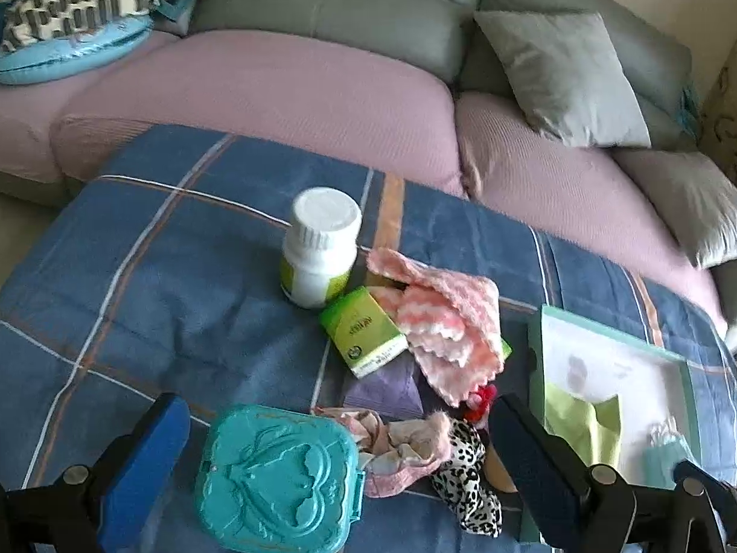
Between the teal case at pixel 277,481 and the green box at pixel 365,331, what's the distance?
about 14.2 centimetres
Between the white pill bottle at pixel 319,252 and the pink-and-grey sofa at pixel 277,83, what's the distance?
about 47.2 centimetres
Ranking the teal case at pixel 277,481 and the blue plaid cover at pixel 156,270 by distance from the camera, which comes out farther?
the blue plaid cover
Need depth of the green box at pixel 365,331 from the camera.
about 28.1 centimetres
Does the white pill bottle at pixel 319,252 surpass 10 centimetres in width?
no
